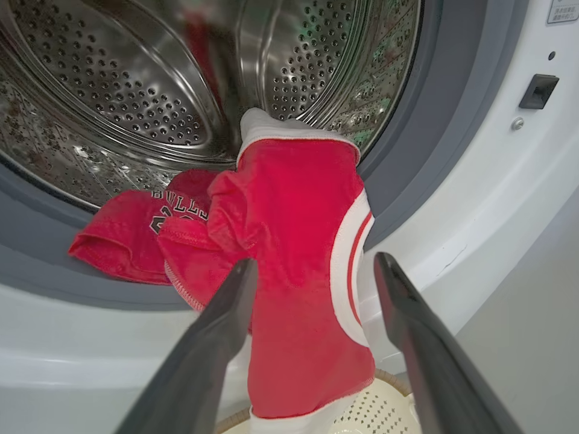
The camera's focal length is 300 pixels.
Which has more distance from the camera: the grey seal located at [408, 151] or the spot at [279, 79]?

The spot at [279, 79] is further away.

Which has more distance from the camera: the spot at [280, 418] or the spot at [15, 217]?

The spot at [280, 418] is further away.

Which has more distance from the camera: the spot at [284, 52] or the spot at [195, 379]?

The spot at [284, 52] is further away.

please estimate depth for the spot at [165, 301]
(in inches) Round it.

9 in.

